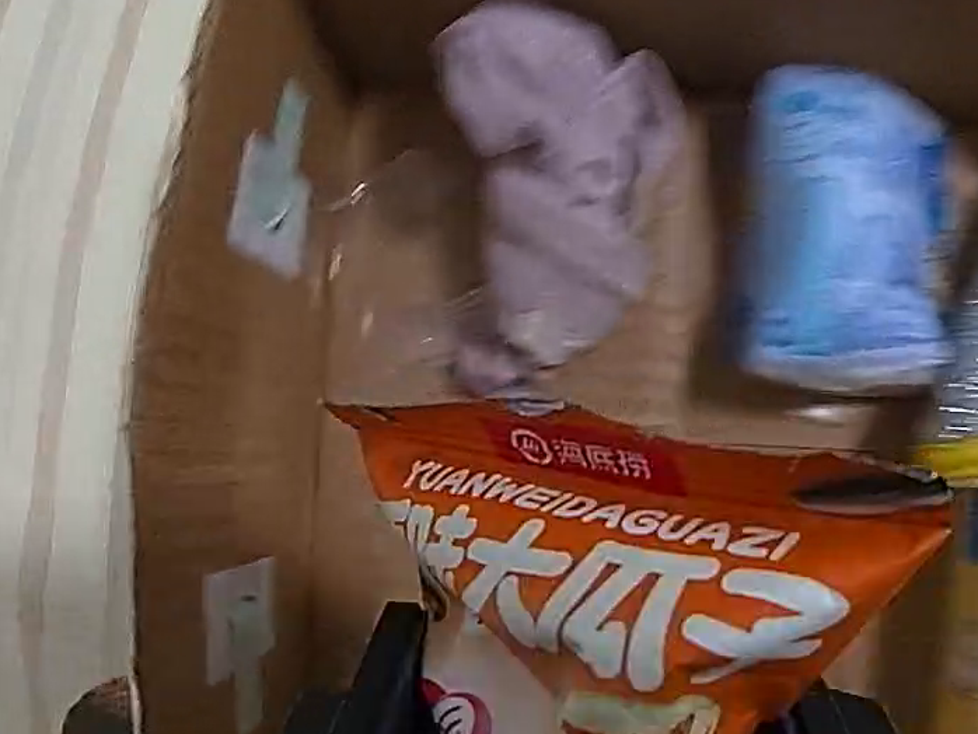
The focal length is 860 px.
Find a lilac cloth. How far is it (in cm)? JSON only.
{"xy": [555, 203], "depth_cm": 21.3}
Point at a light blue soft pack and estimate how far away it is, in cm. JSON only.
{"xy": [842, 231], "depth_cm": 22.2}
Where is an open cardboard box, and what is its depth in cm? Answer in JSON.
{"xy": [240, 231], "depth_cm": 19.2}
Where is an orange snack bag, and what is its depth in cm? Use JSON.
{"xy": [632, 638], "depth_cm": 8.2}
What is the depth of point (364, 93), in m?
0.258
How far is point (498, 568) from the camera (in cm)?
9.2
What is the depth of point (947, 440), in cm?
23.0
